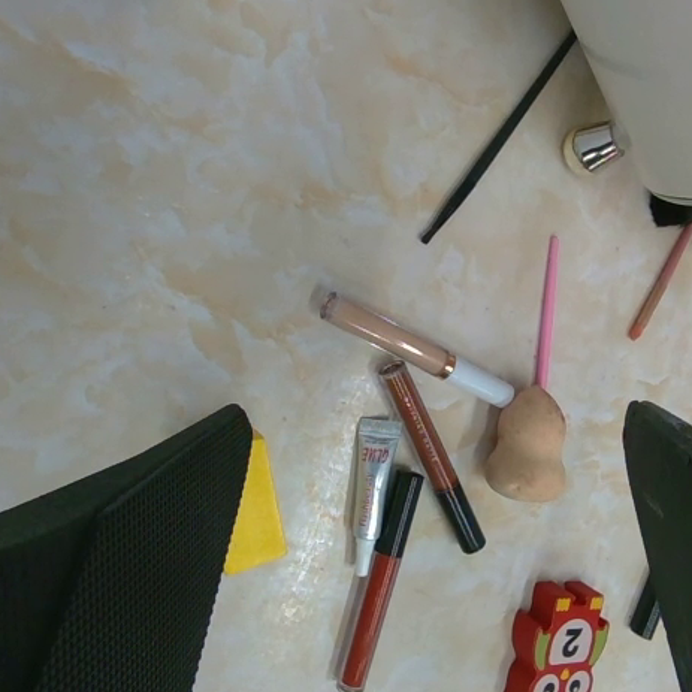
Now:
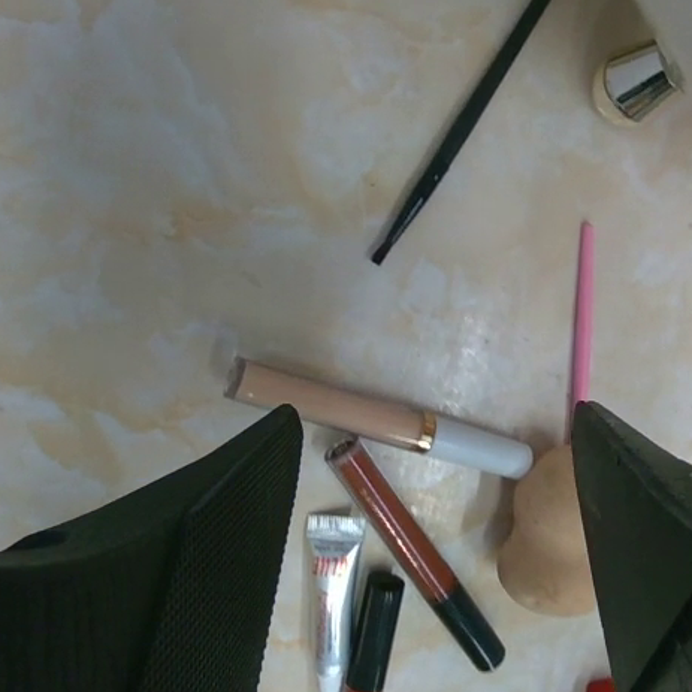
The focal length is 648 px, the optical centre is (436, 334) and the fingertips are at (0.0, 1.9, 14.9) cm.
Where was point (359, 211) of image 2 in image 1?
[416, 207]
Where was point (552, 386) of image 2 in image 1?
[526, 346]
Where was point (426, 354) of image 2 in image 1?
[449, 312]
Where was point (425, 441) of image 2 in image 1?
[447, 370]
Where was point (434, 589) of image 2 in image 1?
[443, 482]
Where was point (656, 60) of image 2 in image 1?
[608, 134]
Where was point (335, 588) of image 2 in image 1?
[379, 472]
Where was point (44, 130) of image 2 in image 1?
[232, 123]
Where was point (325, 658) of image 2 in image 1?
[366, 524]
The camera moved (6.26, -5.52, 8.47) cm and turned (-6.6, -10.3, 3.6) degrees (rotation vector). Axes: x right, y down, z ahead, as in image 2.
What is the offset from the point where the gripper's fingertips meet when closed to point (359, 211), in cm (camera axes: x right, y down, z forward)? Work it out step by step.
Same point in image 1: (416, 207)
Lens distortion: small
Without the rotation = (416, 207) rotated by (6.6, 10.3, -3.6) degrees = (524, 123)
Shift in x = 524 - 359 = 165 px
Pixels from centre = 524 - 436 = 88 px
Depth = (focal length * move right - pixels from centre * move ahead) / shift = (648 * 6.26 - 88 * 8.47) / 165 = (4056.48 - 745.36) / 165 = 3311.12 / 165 = 20.1 cm
Right of the camera = (x - centre x) * depth / focal length = (359 - 436) * 20.1 / 648 = -2.4 cm
Down from the camera = (y - centre y) * depth / focal length = (211 - 334) * 20.1 / 648 = -3.8 cm
From the fingertips = (right, down, depth) - fingertips = (-2.4, -3.8, 20.1) - (0.0, 1.9, 14.9) = (-2.4, -5.7, 5.2) cm
If I closed now, would that point be between the fingertips? no
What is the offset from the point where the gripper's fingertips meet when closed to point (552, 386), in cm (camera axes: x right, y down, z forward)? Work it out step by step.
Same point in image 1: (526, 346)
Lens distortion: small
Without the rotation = (526, 346) rotated by (6.6, 10.3, -3.6) degrees = (648, 260)
Shift in y = 260 - 386 = -126 px
Pixels from centre = 260 - 334 = -74 px
Depth = (focal length * move down - pixels from centre * move ahead) / shift = (648 * (-5.52) - (-74) * 8.47) / (-126) = (-3576.96 - (-626.78)) / (-126) = -2950.18 / (-126) = 23.4 cm
Right of the camera = (x - centre x) * depth / focal length = (552 - 436) * 23.4 / 648 = 4.2 cm
Down from the camera = (y - centre y) * depth / focal length = (386 - 334) * 23.4 / 648 = 1.9 cm
From the fingertips = (right, down, depth) - fingertips = (4.2, 1.9, 23.4) - (0.0, 1.9, 14.9) = (4.2, 0.0, 8.5) cm
If I closed now, would that point be between the fingertips? no
